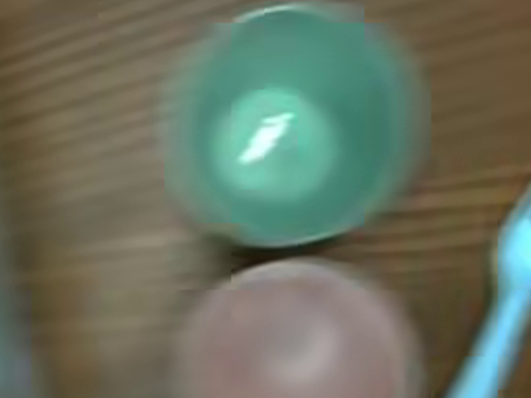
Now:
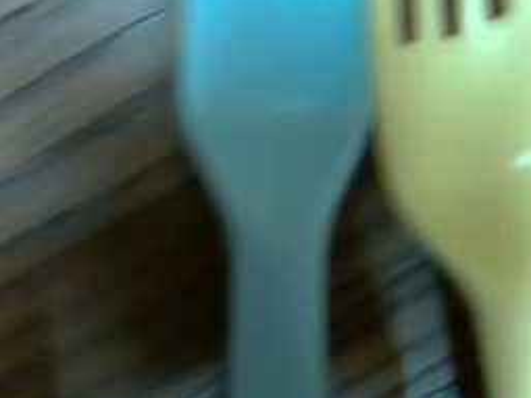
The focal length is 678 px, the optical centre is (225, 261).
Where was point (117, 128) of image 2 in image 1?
[472, 251]
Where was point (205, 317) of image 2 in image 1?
[473, 320]
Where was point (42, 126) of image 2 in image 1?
[451, 242]
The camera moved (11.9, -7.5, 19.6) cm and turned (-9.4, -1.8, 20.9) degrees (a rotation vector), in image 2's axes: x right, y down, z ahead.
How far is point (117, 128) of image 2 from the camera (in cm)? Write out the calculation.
In image 1: (472, 251)
Lens distortion: small
Without the rotation = (472, 251) rotated by (9.4, 1.8, -20.9) degrees = (462, 44)
Disparity in x = 462 - 117 = 345 px
Pixels from centre = 462 - 225 = 237 px
Depth = (focal length * move right - pixels from centre * move ahead) / disparity = (678 * 11.9 - 237 * 19.6) / 345 = (8068.2 - 4645.2) / 345 = 3423 / 345 = 9.9 cm
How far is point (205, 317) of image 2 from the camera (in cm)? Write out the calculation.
In image 1: (473, 320)
Lens distortion: small
Without the rotation = (473, 320) rotated by (9.4, 1.8, -20.9) degrees = (484, 112)
Disparity in x = 484 - 205 = 279 px
Pixels from centre = 484 - 225 = 259 px
Depth = (focal length * move right - pixels from centre * move ahead) / disparity = (678 * 11.9 - 259 * 19.6) / 279 = (8068.2 - 5076.4) / 279 = 2991.8 / 279 = 10.7 cm
